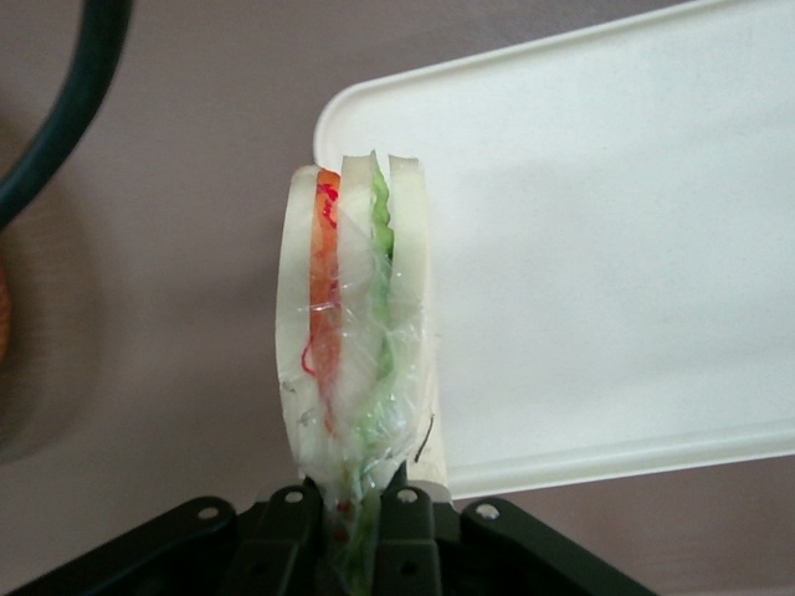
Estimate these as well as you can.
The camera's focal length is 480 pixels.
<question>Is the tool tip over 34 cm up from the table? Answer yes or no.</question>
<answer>no</answer>
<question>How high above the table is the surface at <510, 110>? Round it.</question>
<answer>0 cm</answer>
